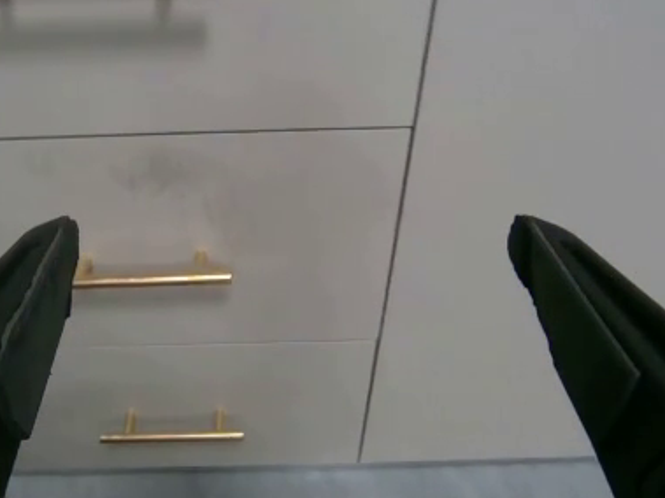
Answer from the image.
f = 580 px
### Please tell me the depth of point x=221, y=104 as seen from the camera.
15 in.

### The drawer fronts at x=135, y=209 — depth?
17 in.

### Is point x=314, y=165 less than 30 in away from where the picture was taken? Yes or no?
Yes.

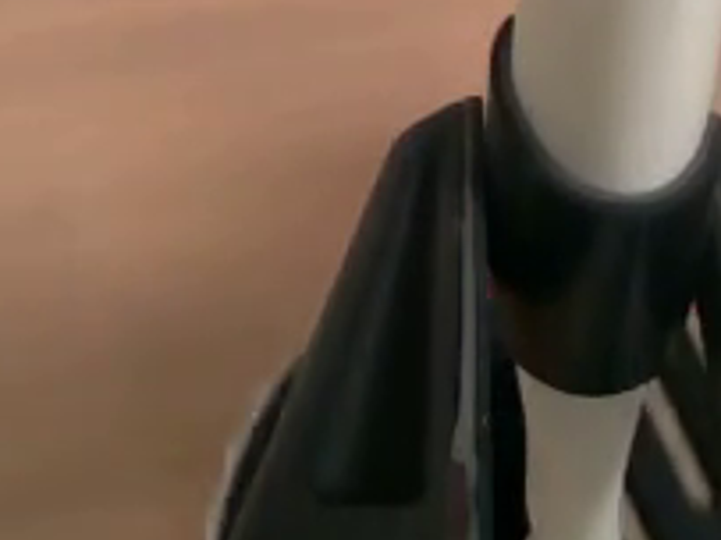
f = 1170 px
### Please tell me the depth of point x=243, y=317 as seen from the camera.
18 in.

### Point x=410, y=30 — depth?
22 in.

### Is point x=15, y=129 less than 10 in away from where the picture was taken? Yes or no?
No.

